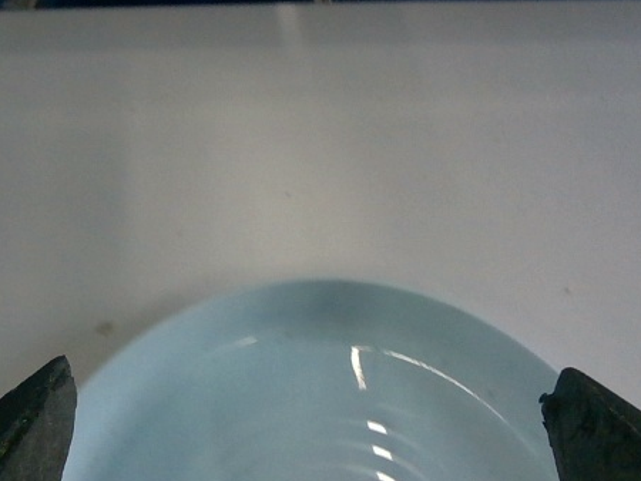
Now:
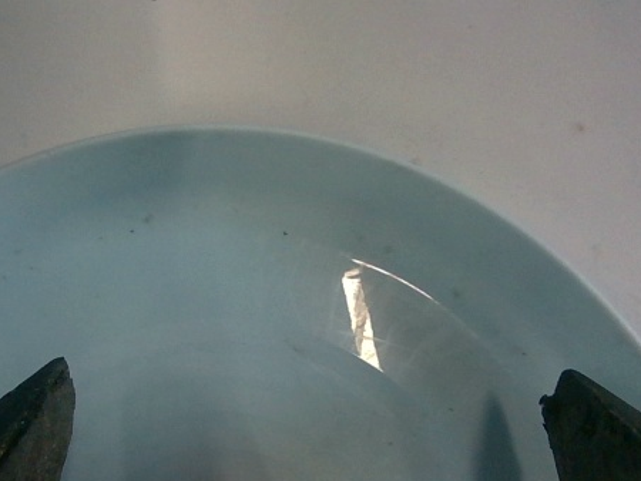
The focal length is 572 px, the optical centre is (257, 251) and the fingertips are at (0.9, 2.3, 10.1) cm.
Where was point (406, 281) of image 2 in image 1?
[459, 384]
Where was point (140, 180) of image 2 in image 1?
[290, 309]
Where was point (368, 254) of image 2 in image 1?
[434, 364]
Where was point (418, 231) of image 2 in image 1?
[466, 350]
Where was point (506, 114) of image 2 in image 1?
[519, 280]
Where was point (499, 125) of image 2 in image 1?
[515, 288]
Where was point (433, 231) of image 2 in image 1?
[476, 351]
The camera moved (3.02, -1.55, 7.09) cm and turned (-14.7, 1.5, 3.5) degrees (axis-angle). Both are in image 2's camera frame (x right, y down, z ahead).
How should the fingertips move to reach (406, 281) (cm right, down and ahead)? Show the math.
In image 1: (459, 384)
Lens distortion: small
Corrected for the turn = (459, 384) rotated by (14.7, -1.5, -3.5) degrees = (441, 223)
Disparity in y = 223 - 281 = -58 px
Pixels from centre = 223 - 251 = -28 px
Depth = (focal length * move down - pixels from centre * move ahead) / disparity = (572 * (-1.55) - (-28) * 7.09) / (-58) = (-886.6 - (-198.52)) / (-58) = -688.08 / (-58) = 11.9 cm
Right of the camera = (x - centre x) * depth / focal length = (406 - 257) * 11.9 / 572 = 3.1 cm
Down from the camera = (y - centre y) * depth / focal length = (281 - 251) * 11.9 / 572 = 0.6 cm
From the fingertips = (right, down, depth) - fingertips = (3.1, 0.6, 11.9) - (0.9, 2.3, 10.1) = (2.2, -1.7, 1.8) cm
Between the fingers? no
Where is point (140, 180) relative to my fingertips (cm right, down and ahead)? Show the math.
In image 1: (290, 309)
Lens distortion: small
Corrected for the turn = (290, 309) rotated by (14.7, -1.5, -3.5) degrees = (274, 160)
Disparity in x = 274 - 140 = 134 px
Pixels from centre = 274 - 257 = 17 px
Depth = (focal length * move right - pixels from centre * move ahead) / disparity = (572 * 3.02 - 17 * 7.09) / 134 = (1727.44 - 120.53) / 134 = 1606.91 / 134 = 12.0 cm
Right of the camera = (x - centre x) * depth / focal length = (140 - 257) * 12.0 / 572 = -2.5 cm
Down from the camera = (y - centre y) * depth / focal length = (180 - 251) * 12.0 / 572 = -1.5 cm
From the fingertips = (right, down, depth) - fingertips = (-2.5, -1.5, 12.0) - (0.9, 2.3, 10.1) = (-3.4, -3.8, 1.9) cm
Between the fingers? no
